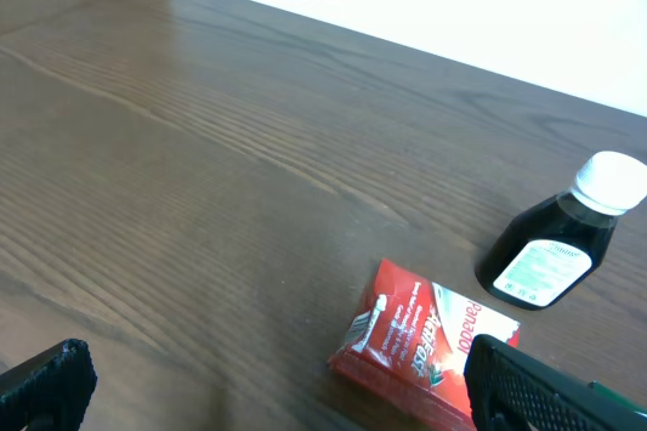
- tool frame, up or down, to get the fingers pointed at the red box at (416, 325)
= down
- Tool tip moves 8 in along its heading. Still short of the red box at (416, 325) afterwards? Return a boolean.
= False
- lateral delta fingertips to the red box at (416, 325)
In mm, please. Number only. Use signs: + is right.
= 81
